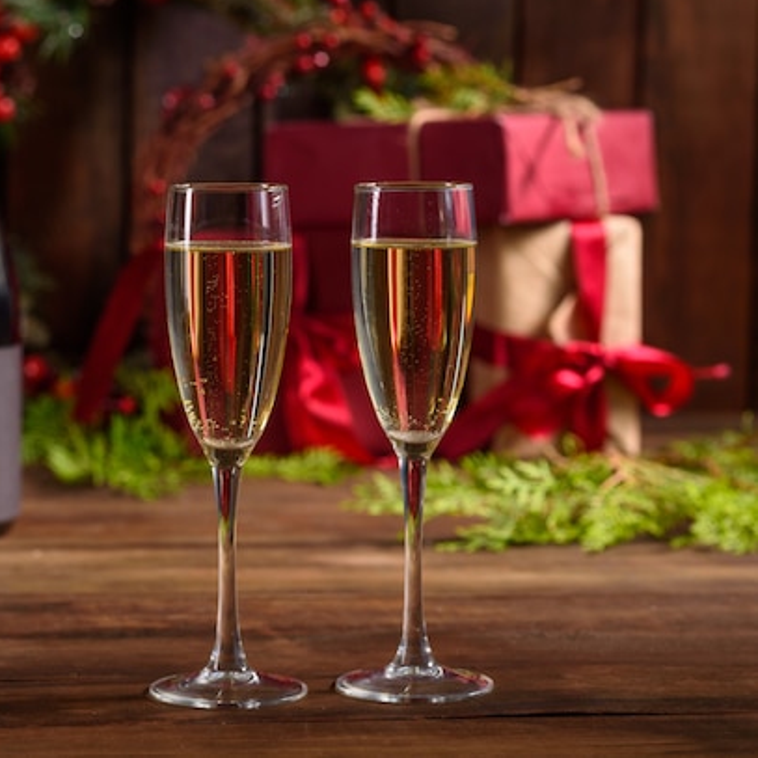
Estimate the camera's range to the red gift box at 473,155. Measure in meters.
Approx. 1.657 meters.
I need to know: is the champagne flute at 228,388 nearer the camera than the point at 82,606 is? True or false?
True.
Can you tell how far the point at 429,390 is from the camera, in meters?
Approx. 1.157 meters.
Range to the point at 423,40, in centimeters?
Approx. 179.6 centimeters.
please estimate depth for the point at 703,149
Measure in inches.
Approx. 77.5 inches.
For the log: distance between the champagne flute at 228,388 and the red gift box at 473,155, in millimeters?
Approx. 556 millimeters.
